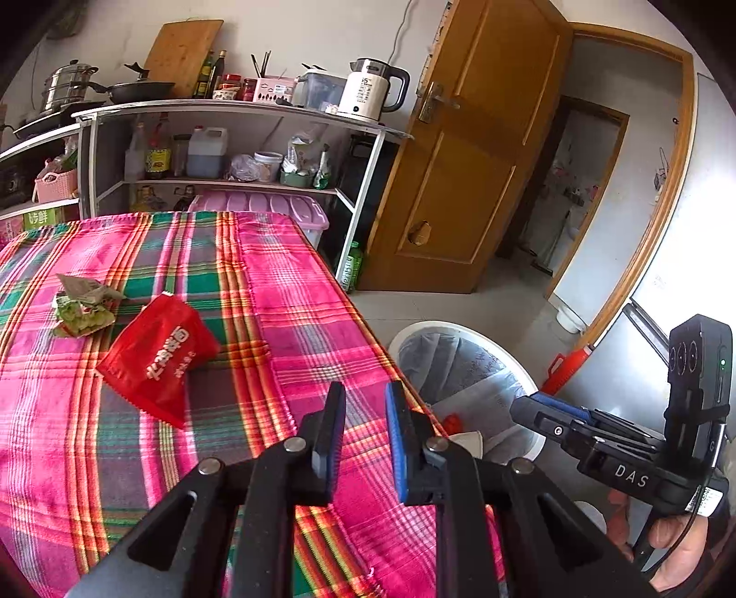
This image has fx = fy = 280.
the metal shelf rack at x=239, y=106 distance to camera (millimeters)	607
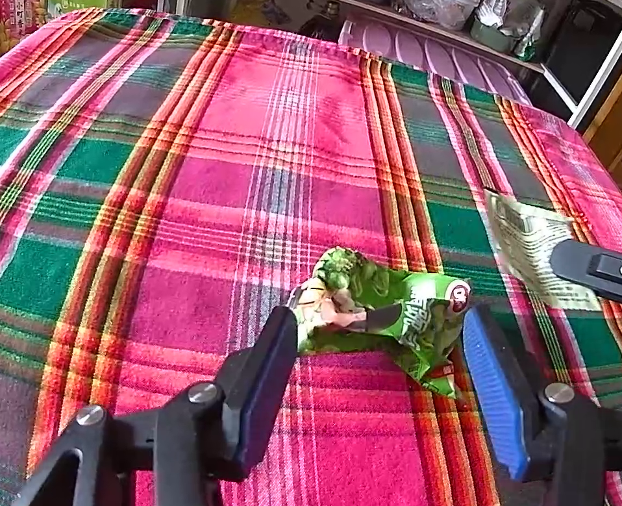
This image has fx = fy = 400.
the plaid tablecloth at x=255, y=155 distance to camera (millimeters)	220
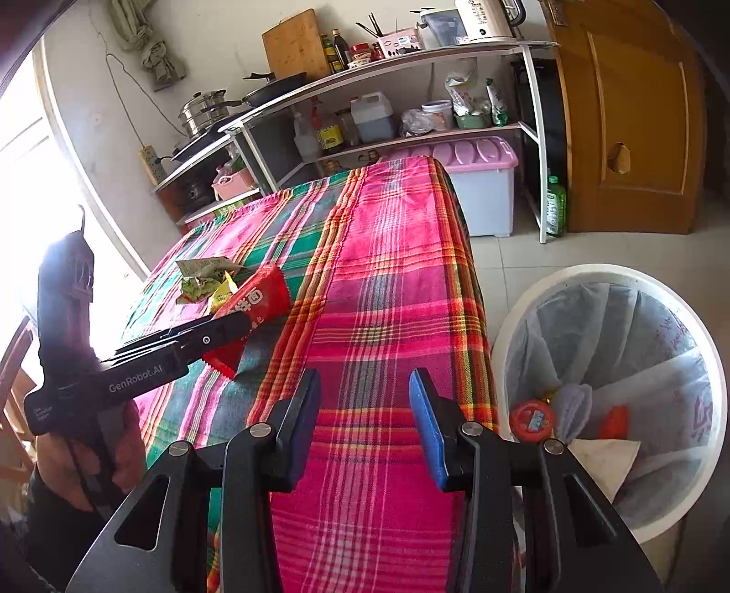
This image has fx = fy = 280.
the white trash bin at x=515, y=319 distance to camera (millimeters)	198
